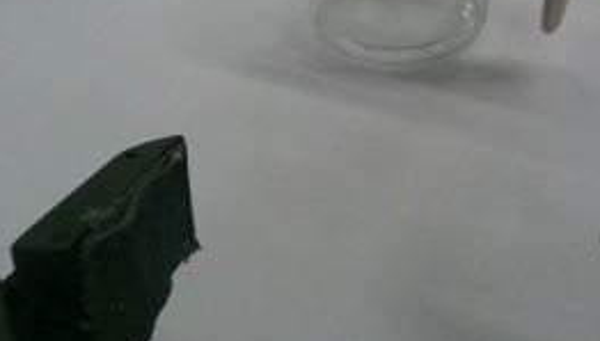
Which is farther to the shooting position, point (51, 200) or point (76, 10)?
point (76, 10)

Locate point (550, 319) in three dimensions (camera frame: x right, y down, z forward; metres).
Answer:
(0.069, 0.041, 0.133)

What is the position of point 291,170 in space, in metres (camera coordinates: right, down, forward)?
(-0.002, 0.000, 0.178)

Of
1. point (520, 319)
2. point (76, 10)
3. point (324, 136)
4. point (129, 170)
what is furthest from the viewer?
point (76, 10)

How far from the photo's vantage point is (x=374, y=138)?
18.2 cm

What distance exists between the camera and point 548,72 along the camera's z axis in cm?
18.8

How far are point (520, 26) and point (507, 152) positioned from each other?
73 millimetres

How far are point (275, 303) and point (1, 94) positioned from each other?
0.16 m

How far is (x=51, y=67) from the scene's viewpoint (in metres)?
0.24

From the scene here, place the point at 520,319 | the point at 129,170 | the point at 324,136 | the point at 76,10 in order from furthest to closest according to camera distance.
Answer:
1. the point at 76,10
2. the point at 324,136
3. the point at 520,319
4. the point at 129,170

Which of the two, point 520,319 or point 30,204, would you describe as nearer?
point 520,319

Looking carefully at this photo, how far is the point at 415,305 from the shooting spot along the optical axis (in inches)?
5.60

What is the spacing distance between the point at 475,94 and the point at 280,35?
3.66 inches

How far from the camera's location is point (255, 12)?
240 mm

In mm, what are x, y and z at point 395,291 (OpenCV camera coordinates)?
(28, 35, 146)

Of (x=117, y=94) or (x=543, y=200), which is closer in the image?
(x=543, y=200)

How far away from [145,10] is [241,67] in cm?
7.4

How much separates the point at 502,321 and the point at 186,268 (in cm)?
9.5

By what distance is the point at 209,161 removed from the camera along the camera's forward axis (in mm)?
187

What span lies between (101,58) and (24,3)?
7.8 centimetres

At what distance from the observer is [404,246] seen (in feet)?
0.50

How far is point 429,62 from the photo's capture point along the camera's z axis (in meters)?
0.20

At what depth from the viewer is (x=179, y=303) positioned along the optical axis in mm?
155
